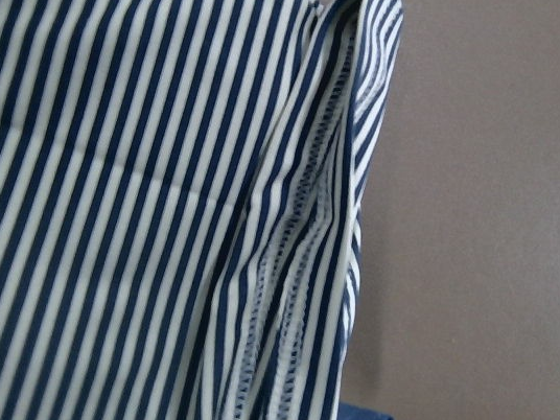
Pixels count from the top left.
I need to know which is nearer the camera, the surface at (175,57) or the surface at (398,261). The surface at (175,57).
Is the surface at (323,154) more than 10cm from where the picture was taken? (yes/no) Yes.
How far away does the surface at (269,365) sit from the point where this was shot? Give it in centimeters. 14.9cm.
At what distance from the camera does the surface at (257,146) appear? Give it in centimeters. 16.0cm.
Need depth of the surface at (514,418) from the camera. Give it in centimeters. 19.9cm.
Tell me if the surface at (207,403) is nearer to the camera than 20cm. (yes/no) Yes.
